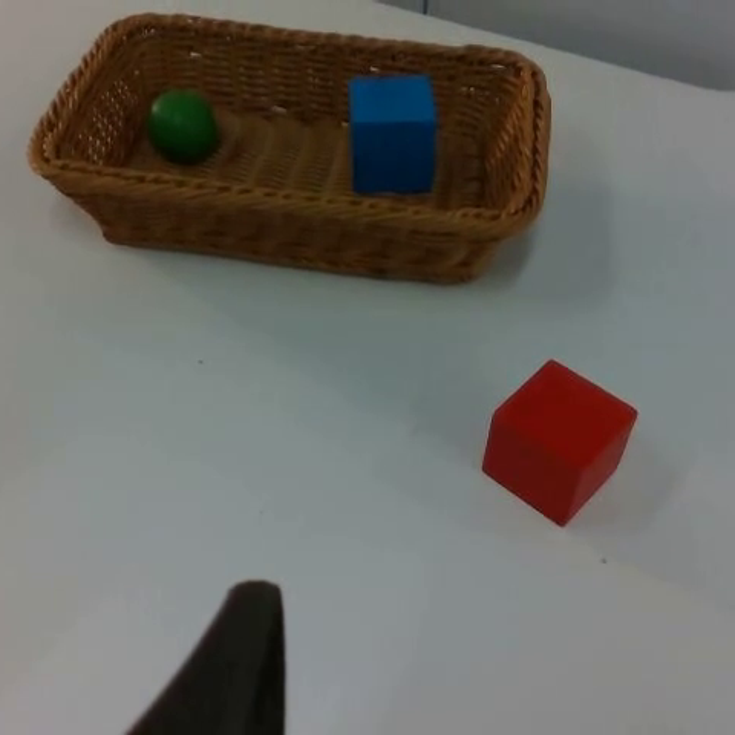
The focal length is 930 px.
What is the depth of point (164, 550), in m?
0.443
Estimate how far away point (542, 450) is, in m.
0.425
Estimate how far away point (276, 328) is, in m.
0.537
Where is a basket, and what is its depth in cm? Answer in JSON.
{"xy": [293, 236], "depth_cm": 53.6}
